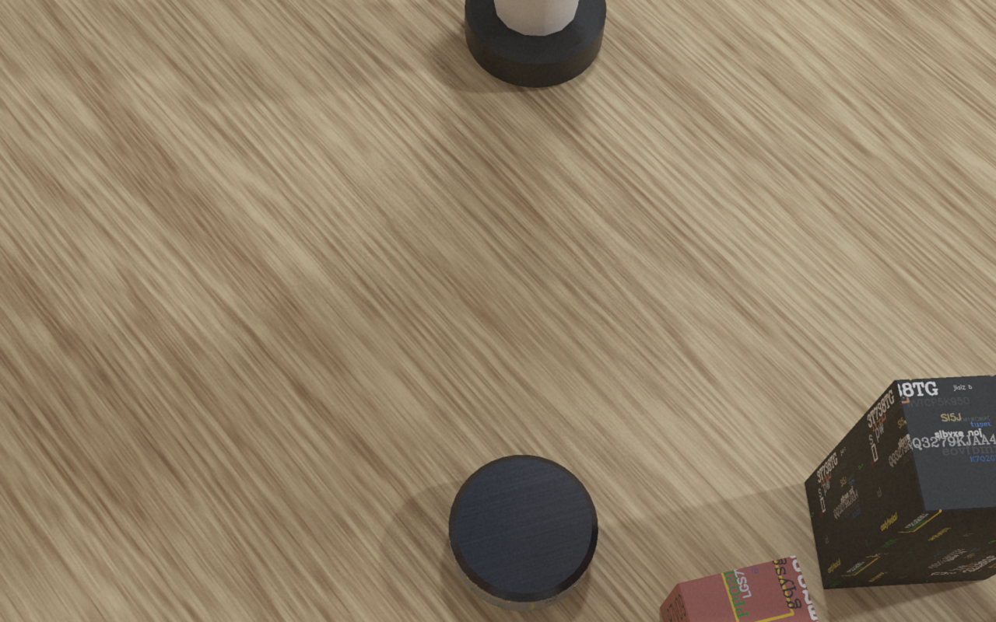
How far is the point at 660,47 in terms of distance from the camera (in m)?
0.839

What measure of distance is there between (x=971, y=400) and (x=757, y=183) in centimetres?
28.2

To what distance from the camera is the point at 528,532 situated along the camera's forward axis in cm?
65.0

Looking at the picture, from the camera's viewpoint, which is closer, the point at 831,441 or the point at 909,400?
the point at 909,400

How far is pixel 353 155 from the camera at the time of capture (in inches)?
31.32

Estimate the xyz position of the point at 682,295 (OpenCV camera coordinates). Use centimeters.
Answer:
(12.0, -1.0, 75.4)

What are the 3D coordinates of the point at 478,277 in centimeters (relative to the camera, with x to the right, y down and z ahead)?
(-1.2, -2.2, 75.7)

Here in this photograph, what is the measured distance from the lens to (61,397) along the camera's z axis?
717 mm

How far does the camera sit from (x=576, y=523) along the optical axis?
0.653 meters

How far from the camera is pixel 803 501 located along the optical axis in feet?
2.286

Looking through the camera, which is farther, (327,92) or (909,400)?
(327,92)

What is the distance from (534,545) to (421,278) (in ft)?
0.656

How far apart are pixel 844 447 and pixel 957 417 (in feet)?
0.299

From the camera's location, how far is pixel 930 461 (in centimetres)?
53.2

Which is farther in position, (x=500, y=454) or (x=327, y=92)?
(x=327, y=92)

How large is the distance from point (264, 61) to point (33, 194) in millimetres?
184

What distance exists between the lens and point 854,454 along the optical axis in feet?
1.999
